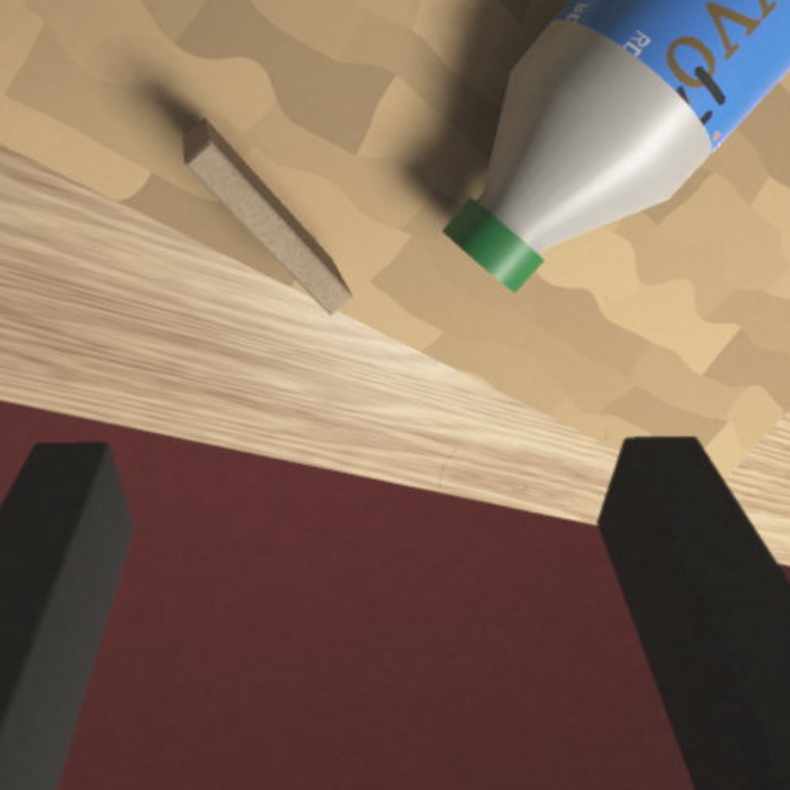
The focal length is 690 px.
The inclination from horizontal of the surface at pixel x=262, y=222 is 0 deg.
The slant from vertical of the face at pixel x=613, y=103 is 58 deg.
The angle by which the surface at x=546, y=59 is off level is 79 deg.
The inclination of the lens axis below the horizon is 54 deg.
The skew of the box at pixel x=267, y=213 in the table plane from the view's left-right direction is 53 deg.
